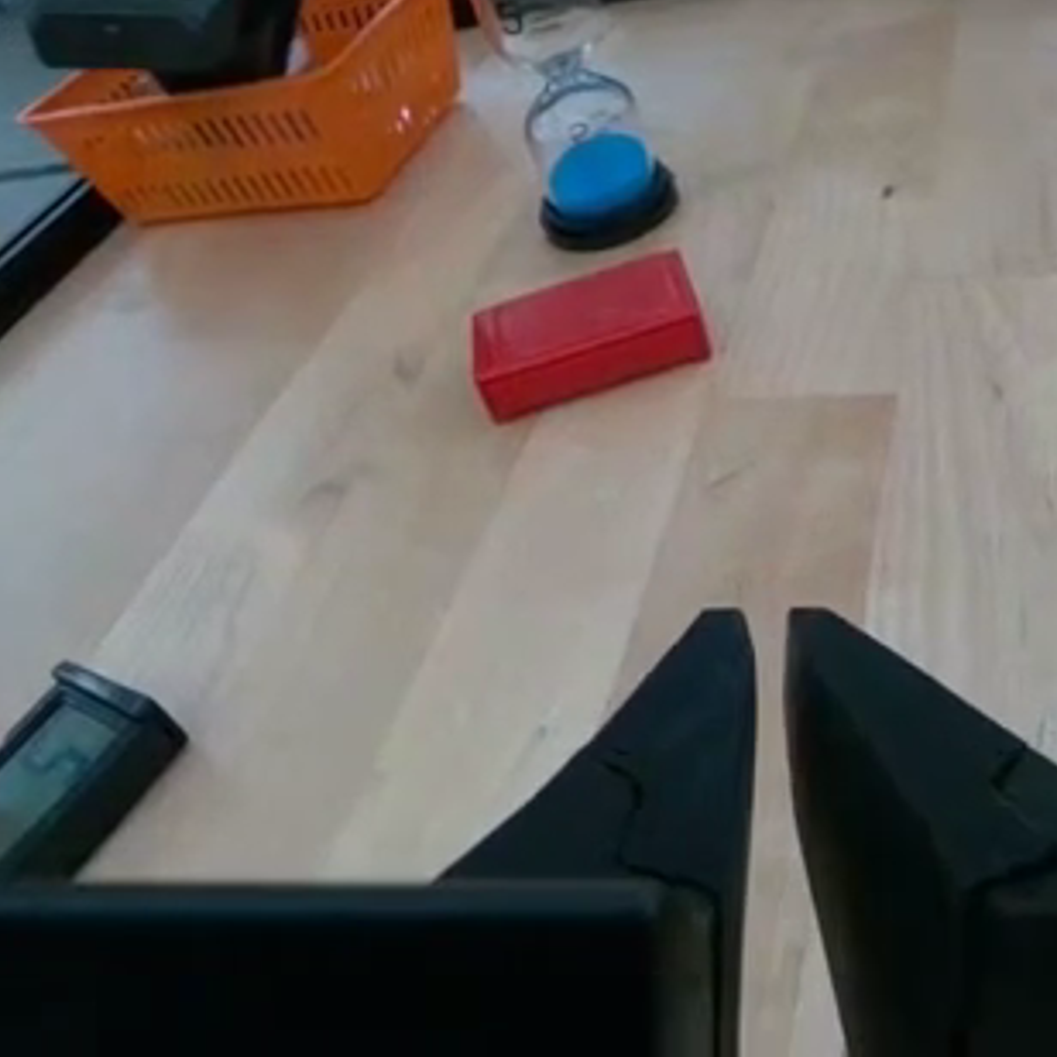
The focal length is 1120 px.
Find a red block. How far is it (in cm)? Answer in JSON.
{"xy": [602, 331], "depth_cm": 29.1}
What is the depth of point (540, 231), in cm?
37.0
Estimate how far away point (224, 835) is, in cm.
22.2
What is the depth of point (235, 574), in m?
0.28
